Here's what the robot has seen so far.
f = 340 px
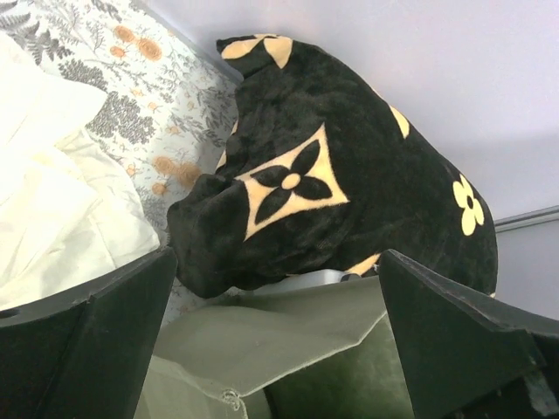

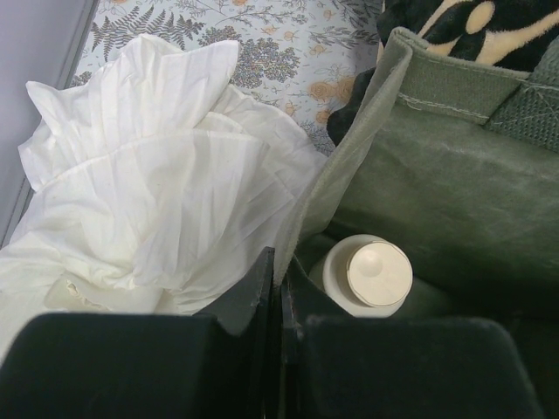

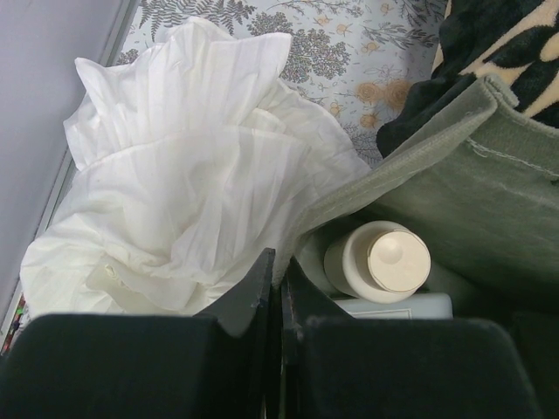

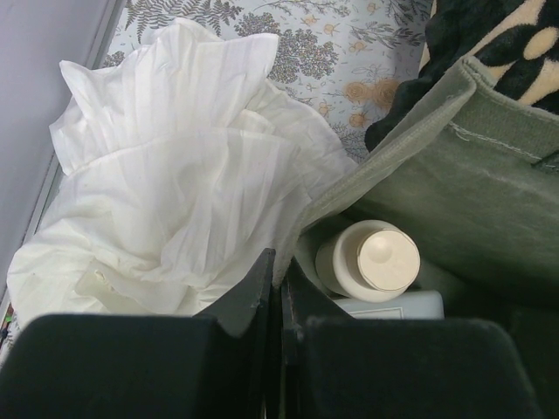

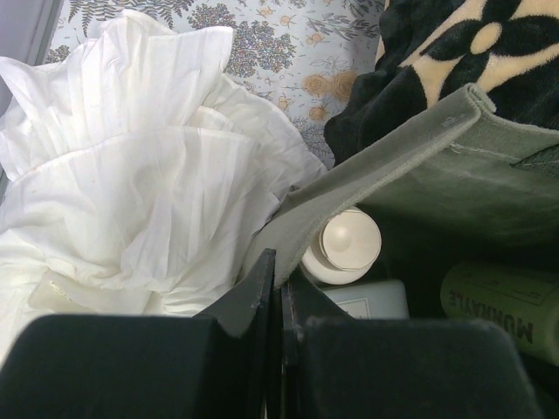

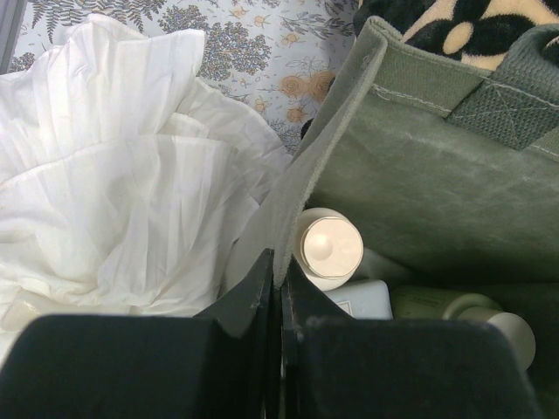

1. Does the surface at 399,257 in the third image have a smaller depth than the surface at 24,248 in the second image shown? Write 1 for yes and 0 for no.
1
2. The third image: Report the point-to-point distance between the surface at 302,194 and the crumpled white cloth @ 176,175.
140 mm
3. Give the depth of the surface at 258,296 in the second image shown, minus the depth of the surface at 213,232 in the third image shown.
-243 mm
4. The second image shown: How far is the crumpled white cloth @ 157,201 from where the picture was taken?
345 mm
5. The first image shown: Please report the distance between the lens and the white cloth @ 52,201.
347 mm
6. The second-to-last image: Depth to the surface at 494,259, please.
304 mm
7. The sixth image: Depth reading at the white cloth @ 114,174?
326 mm
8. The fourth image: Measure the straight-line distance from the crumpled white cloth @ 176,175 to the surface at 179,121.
62 mm
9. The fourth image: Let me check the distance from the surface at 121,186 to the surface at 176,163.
65 mm
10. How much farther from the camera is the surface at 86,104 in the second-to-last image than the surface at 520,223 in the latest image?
136 mm
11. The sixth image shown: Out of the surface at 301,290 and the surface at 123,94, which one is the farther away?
the surface at 123,94
